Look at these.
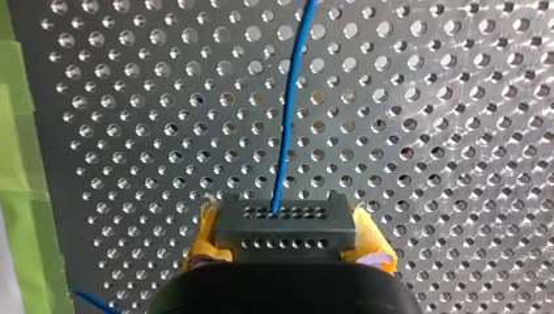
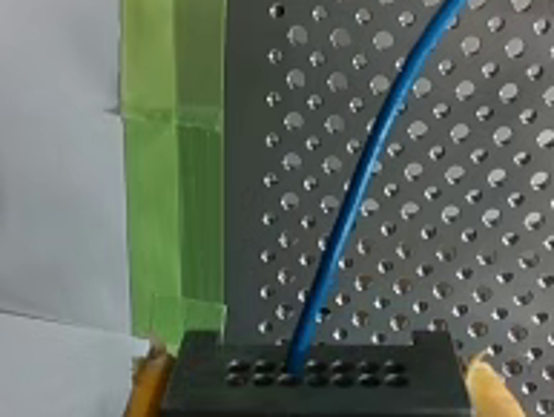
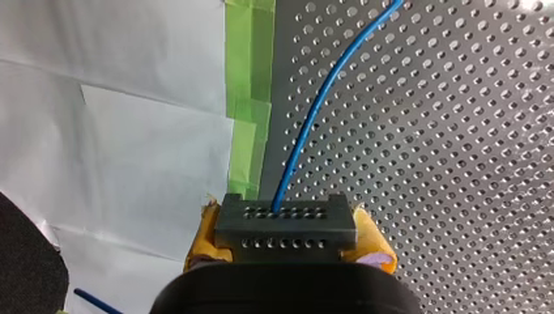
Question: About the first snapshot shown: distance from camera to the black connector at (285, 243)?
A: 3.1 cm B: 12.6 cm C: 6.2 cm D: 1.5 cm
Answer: B

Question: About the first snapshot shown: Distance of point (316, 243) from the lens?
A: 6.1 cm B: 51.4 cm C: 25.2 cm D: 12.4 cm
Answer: D

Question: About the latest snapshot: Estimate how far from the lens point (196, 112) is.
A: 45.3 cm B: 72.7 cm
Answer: A

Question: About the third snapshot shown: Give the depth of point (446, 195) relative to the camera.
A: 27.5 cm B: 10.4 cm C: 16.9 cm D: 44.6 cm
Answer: D

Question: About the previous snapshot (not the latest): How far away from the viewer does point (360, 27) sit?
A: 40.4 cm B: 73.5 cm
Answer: A

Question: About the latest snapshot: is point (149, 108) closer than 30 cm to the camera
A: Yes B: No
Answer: B

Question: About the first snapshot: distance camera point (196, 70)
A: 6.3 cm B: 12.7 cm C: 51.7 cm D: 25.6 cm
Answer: D

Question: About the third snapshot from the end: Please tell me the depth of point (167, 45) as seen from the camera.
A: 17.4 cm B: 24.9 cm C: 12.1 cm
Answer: B

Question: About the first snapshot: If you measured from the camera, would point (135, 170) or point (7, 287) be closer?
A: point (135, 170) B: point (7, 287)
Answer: A

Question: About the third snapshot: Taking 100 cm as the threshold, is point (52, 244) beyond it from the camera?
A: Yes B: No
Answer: B

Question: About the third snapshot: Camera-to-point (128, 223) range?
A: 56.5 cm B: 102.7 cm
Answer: A

